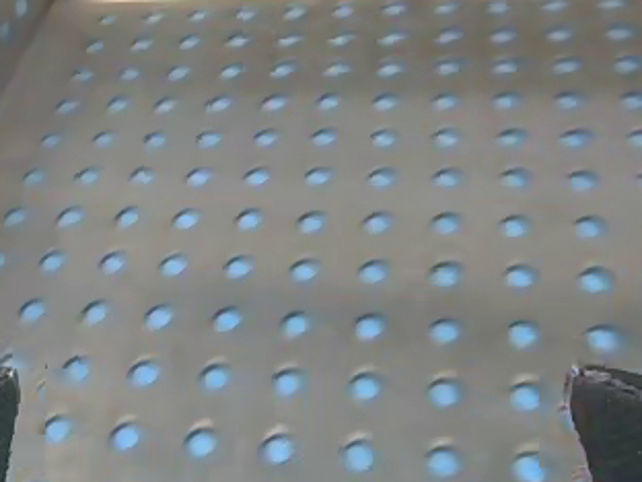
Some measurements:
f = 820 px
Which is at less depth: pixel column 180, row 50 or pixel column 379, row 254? Pixel column 379, row 254 is closest.
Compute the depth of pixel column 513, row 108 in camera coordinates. Depth: 25.3cm.
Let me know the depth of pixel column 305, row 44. Pixel column 305, row 44 sits about 28.1cm away.
